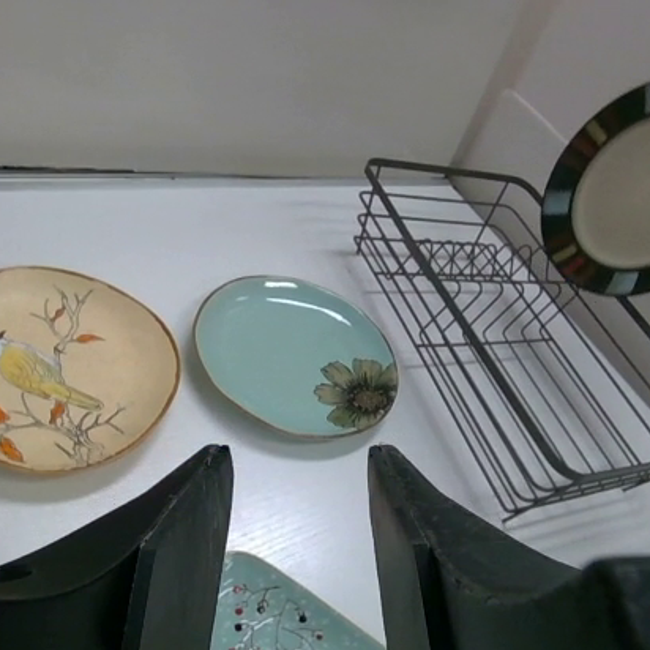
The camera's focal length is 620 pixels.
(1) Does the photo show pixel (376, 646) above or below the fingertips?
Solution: below
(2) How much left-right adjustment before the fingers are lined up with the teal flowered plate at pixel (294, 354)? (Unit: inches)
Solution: left: 0.7
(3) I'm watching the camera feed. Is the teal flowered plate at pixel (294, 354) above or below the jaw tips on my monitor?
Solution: above
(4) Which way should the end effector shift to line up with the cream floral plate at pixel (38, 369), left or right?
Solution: left
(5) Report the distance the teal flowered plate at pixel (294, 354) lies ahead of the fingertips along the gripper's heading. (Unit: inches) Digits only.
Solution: 12.2
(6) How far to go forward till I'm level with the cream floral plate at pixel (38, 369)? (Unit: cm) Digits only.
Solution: 22.5
